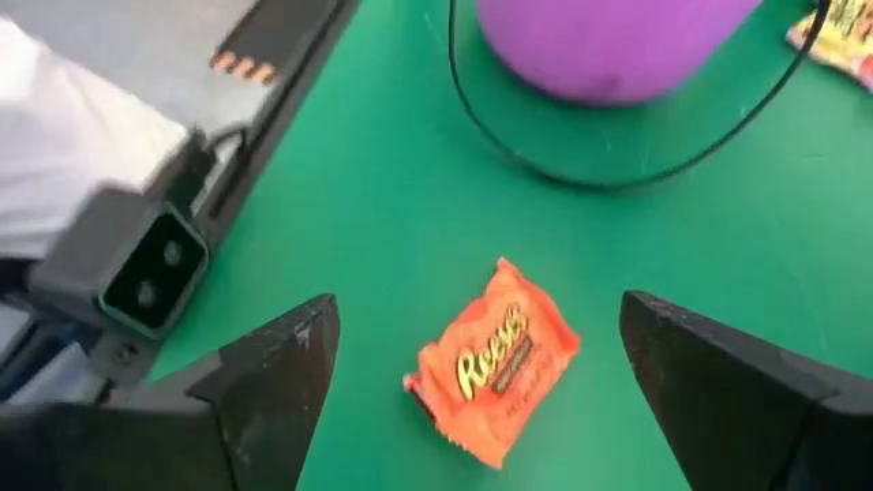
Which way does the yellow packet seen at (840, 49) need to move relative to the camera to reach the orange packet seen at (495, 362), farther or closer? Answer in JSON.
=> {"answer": "closer"}
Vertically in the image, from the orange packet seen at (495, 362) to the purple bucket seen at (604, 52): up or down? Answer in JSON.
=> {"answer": "up"}
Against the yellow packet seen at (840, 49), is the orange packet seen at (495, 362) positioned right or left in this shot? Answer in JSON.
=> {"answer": "left"}
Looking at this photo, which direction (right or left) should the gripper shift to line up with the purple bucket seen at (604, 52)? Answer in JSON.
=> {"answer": "right"}
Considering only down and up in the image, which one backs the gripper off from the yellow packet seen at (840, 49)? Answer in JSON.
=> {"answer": "down"}
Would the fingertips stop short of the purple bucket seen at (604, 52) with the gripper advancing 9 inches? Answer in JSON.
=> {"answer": false}
